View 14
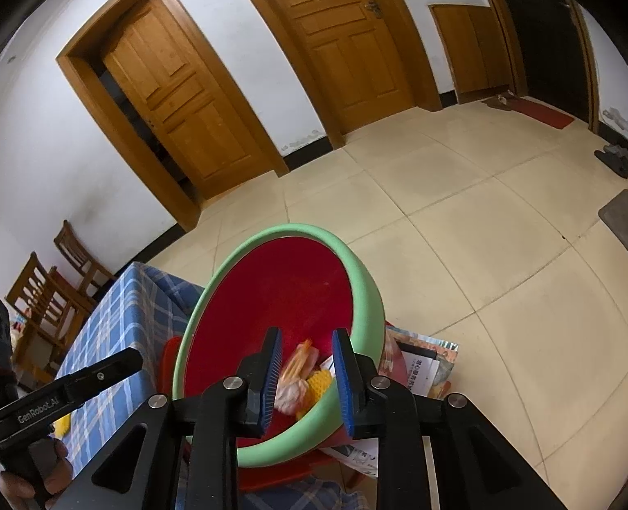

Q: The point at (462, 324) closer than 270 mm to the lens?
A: Nope
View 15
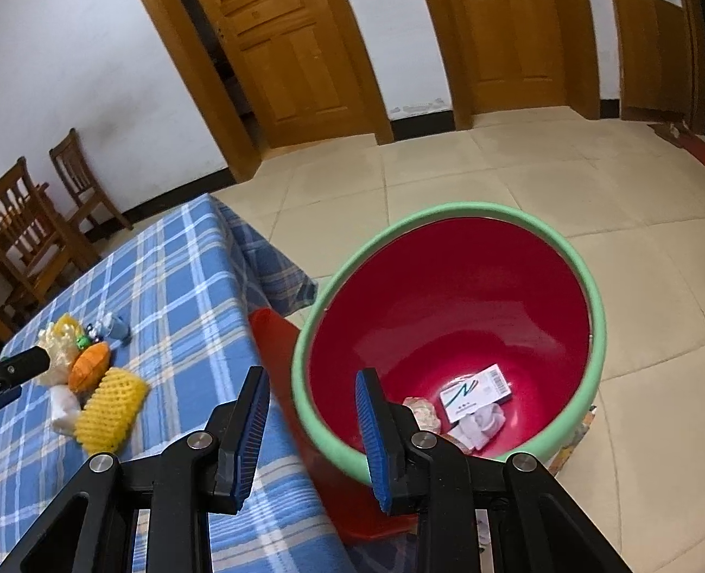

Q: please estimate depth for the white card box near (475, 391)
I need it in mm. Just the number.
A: 403
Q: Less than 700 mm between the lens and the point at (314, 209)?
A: Nope
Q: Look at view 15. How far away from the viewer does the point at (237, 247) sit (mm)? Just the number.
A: 493
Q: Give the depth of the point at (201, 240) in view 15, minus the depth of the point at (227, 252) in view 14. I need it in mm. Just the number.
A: -1023
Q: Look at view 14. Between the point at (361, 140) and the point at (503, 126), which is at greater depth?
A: point at (361, 140)
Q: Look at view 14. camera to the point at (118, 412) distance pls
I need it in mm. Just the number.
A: 176
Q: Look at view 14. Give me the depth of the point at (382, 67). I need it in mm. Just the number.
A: 1530
